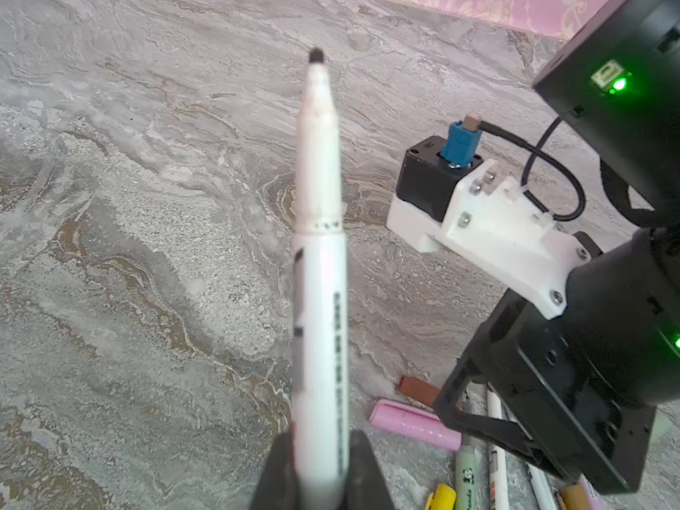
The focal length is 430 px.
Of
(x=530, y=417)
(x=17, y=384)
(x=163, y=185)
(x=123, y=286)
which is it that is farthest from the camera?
(x=163, y=185)

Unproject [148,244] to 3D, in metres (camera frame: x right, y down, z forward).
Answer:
(-0.136, -0.008, 0.301)

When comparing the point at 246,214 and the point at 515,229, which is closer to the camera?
the point at 515,229

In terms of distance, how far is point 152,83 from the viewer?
1.206 ft

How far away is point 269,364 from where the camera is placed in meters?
0.288

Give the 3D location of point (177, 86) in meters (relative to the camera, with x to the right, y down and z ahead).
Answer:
(-0.148, -0.144, 0.373)

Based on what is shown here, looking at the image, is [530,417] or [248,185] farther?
[248,185]

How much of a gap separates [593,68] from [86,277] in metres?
0.294

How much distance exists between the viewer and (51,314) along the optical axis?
10.46 inches

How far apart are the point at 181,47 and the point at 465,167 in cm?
32.3

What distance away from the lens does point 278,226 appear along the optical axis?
336 millimetres

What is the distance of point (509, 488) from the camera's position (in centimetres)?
29.4

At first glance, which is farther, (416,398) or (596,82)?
(416,398)

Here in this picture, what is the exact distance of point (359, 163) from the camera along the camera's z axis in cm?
38.7

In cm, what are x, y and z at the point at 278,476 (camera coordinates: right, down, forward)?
(-1.1, 3.7, 8.2)

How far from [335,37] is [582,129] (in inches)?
15.06

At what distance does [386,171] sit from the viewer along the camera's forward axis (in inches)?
15.41

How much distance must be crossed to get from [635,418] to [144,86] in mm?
396

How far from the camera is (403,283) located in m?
0.342

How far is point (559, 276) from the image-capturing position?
0.195 m

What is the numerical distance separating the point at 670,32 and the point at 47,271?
329mm

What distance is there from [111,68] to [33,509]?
310mm

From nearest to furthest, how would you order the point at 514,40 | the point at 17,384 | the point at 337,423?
1. the point at 337,423
2. the point at 17,384
3. the point at 514,40
